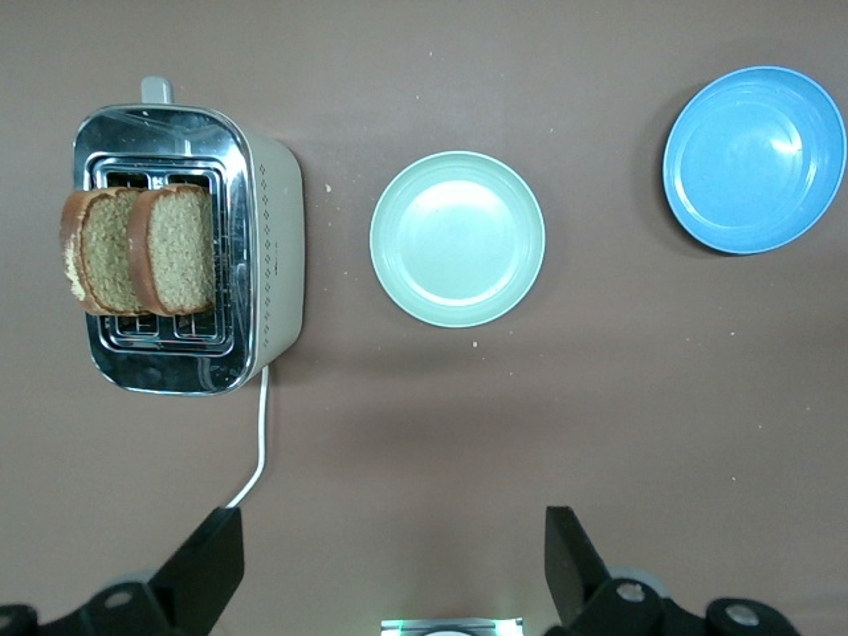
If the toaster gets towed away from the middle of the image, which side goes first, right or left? left
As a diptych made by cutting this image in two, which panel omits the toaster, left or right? right
